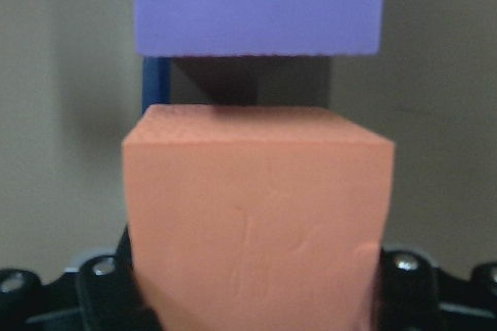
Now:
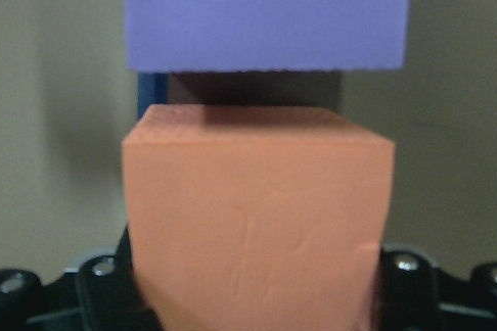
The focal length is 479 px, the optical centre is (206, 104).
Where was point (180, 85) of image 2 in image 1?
[182, 73]
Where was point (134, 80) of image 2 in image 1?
[140, 70]
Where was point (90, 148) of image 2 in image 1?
[99, 131]
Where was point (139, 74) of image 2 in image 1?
[145, 62]
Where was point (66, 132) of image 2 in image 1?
[78, 115]
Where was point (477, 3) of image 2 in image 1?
out of view
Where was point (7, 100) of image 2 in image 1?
[23, 86]
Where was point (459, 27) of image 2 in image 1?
[439, 19]
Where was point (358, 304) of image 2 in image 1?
on the gripper
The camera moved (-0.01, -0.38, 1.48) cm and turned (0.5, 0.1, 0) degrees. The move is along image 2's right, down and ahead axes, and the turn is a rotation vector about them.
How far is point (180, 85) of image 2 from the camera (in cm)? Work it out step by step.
Match in image 1: (182, 73)
Lens distortion: small
Corrected for the turn = (182, 73) rotated by (-0.5, -0.1, 0) degrees = (181, 77)
Shift in y = 77 - 85 = -8 px, too small to triangulate
Depth by eye ≈ 16.5 cm
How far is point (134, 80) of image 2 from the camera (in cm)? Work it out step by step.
Match in image 1: (140, 70)
Lens distortion: small
Corrected for the turn = (140, 70) rotated by (-0.5, -0.1, 0) degrees = (139, 74)
Shift in y = 74 - 80 = -6 px, too small to triangulate
Depth by eye ≈ 16.5 cm
